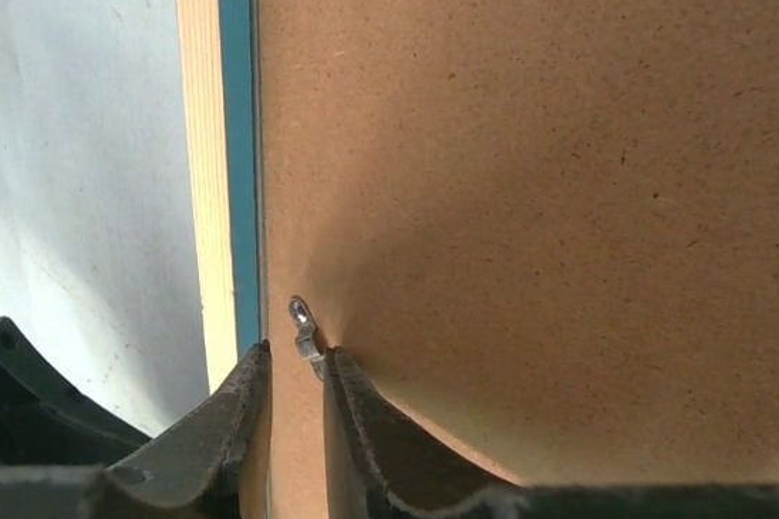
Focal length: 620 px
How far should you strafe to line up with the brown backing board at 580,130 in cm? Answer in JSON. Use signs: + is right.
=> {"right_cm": 4.4}
